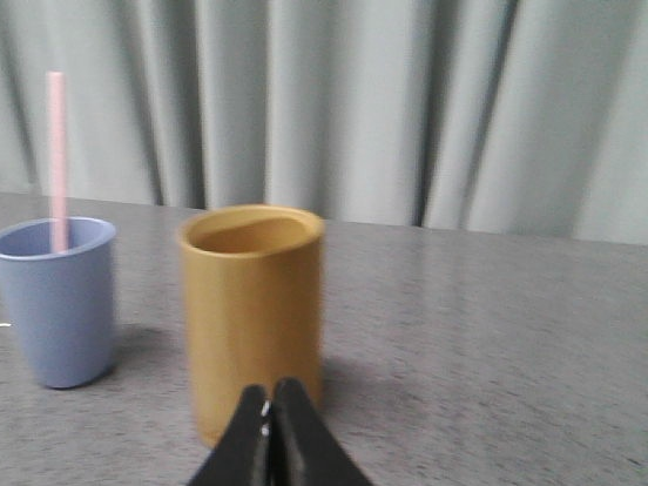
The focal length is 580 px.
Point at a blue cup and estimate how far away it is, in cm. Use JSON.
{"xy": [56, 294], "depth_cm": 36.2}
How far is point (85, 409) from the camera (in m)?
0.38
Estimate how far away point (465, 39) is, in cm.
59.1
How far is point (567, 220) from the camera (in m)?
0.65
